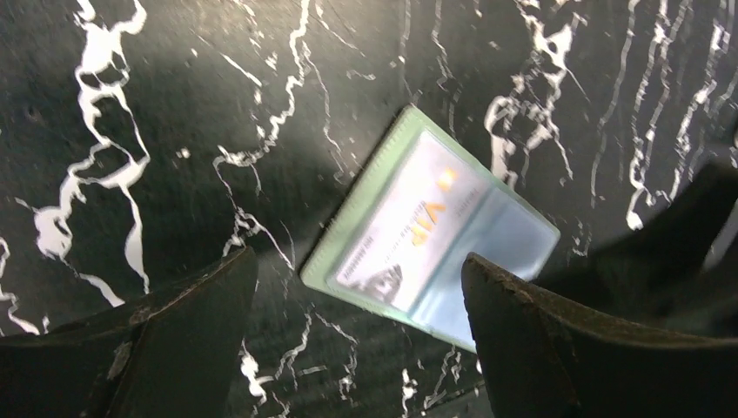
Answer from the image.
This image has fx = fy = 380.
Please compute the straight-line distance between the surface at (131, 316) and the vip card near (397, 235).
The Euclidean distance from the surface at (131, 316) to the vip card near (397, 235) measures 5.6 inches.

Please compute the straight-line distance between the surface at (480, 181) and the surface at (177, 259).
The Euclidean distance from the surface at (480, 181) to the surface at (177, 259) measures 6.4 inches.

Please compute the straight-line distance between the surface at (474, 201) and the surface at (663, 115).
The Euclidean distance from the surface at (474, 201) to the surface at (663, 115) measures 7.0 inches.

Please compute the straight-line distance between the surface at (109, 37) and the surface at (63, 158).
The Euclidean distance from the surface at (109, 37) to the surface at (63, 158) measures 1.9 inches.

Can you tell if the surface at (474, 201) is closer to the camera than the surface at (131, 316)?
no

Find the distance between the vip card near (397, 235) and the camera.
The vip card near (397, 235) is at a depth of 8.0 inches.

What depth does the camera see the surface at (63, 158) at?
Relative to the camera, the surface at (63, 158) sits at a depth of 5.4 inches.

